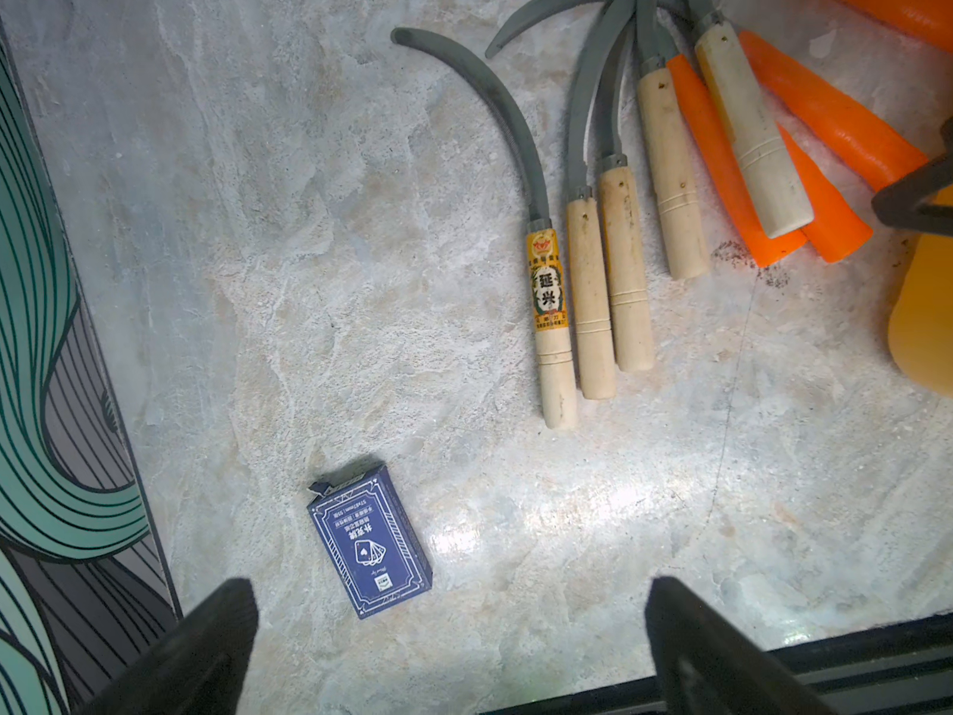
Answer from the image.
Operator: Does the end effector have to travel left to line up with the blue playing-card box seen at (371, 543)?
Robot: yes
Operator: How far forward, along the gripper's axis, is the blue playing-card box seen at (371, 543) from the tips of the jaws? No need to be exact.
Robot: I'd say 14 cm.
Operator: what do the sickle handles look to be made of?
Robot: Light-coloured wood
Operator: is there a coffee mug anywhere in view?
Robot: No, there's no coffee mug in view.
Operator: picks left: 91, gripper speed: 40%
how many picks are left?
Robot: 91 picks
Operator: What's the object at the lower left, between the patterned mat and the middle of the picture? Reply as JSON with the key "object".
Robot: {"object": "blue playing-card box"}
